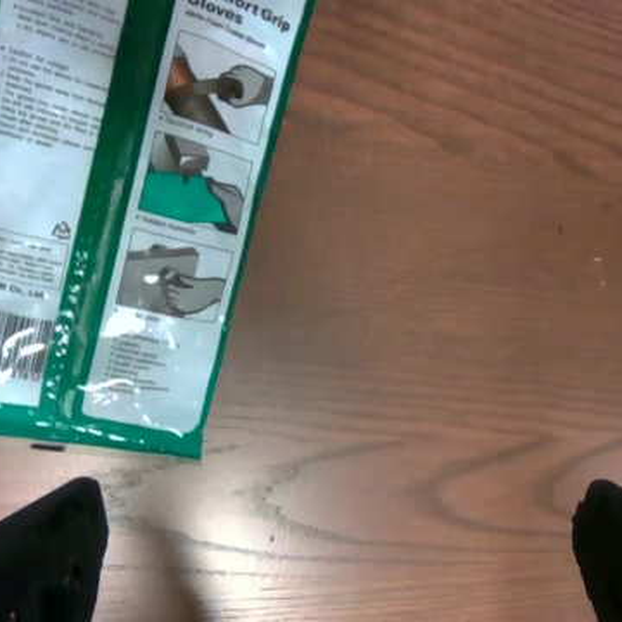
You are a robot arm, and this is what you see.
(1) how do i move the hand so it points straight at the green glove package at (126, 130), left/right and up/down
Solution: left: 9.8 centimeters and up: 3.3 centimeters
(2) Distance from the end of the fingers to the barcode, please.
Solution: 23.2 centimeters
(3) Estimate the camera's range to the green glove package.
Solution: 26.3 centimeters
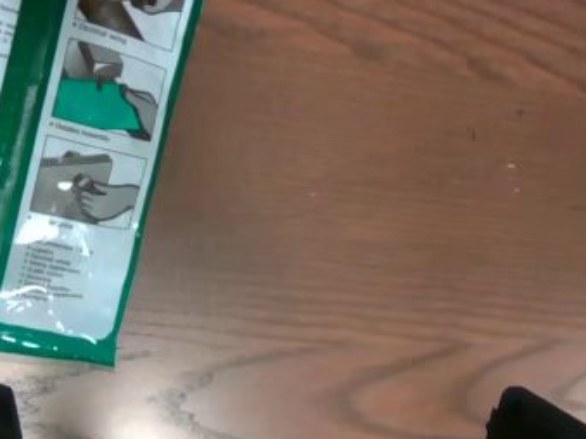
(4) how do i move the hand so it points straight at the green glove package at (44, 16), left/right and up/down
Solution: left: 9.6 centimeters and up: 4.2 centimeters
(5) Estimate the camera's range to the green glove package.
Solution: 26.2 centimeters
